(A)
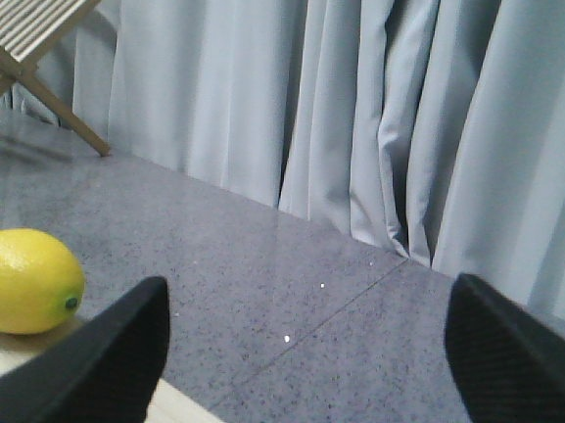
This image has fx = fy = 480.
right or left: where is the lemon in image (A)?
left
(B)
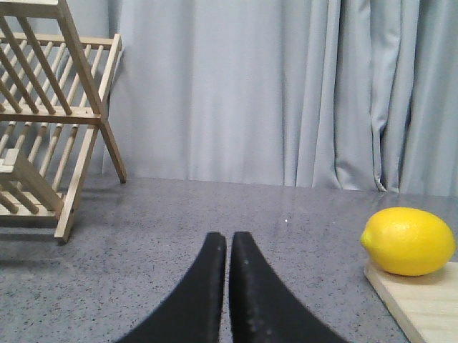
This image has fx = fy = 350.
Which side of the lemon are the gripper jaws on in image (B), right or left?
left
